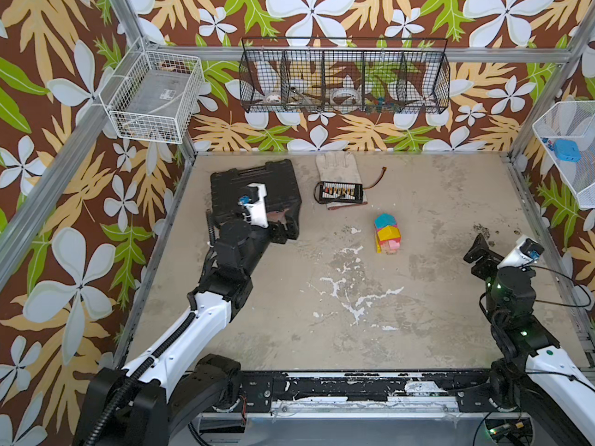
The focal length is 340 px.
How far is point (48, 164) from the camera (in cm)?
63.0
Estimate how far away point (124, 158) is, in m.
0.876
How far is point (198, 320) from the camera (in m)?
0.526
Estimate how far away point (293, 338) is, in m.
0.836
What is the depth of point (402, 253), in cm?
97.1
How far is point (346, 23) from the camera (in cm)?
89.1
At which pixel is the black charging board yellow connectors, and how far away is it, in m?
(324, 191), 1.078 m
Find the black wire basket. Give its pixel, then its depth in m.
(285, 75), 0.984 m
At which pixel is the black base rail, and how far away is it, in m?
(367, 391), 0.764 m
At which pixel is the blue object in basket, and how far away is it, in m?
(568, 150), 0.872 m
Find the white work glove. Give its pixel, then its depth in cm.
(334, 166), 117.1 cm
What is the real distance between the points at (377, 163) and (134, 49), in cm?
79.7
